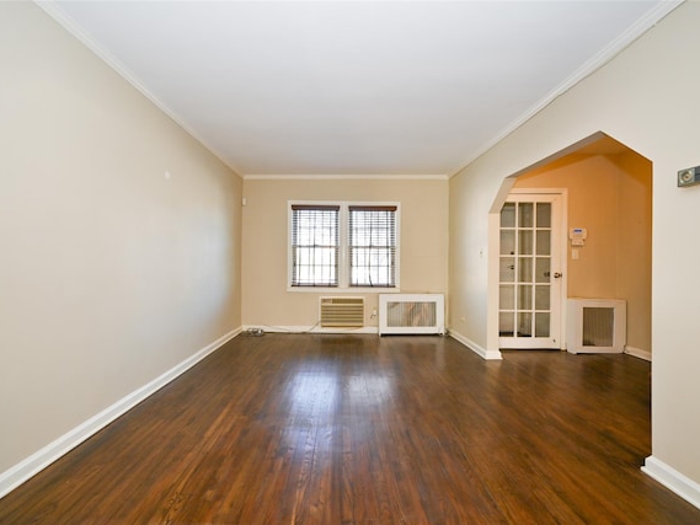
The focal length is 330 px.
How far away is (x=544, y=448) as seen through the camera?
2213 mm

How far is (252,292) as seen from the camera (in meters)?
5.71

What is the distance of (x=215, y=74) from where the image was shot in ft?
8.46

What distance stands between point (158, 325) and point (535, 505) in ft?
10.3

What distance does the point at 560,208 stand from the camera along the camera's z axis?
4739 mm

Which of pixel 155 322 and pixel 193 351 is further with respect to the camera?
pixel 193 351

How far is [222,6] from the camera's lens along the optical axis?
190 centimetres

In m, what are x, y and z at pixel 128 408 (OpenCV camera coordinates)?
(-1.80, 1.19, 2.61)

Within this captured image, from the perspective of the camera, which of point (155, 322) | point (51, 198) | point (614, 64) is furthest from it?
point (155, 322)

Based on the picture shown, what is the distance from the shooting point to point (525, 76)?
2.64m

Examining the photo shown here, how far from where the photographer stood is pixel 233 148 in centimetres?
426

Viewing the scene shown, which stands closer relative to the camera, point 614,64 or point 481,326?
point 614,64

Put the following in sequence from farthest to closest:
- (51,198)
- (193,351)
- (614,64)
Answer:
(193,351) > (614,64) > (51,198)

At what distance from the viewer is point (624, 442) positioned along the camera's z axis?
2309 millimetres

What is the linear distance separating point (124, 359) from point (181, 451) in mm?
993

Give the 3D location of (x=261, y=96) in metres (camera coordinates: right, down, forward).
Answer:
(-0.79, -1.48, 2.91)

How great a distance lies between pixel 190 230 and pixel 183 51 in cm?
193

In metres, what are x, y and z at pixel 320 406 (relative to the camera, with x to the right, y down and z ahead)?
(-0.26, 1.22, 2.79)

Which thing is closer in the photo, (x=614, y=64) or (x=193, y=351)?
(x=614, y=64)

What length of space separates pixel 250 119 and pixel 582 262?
4774 millimetres

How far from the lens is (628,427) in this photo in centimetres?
251

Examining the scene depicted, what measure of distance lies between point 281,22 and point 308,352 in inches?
145

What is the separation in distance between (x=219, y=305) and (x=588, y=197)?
547 centimetres
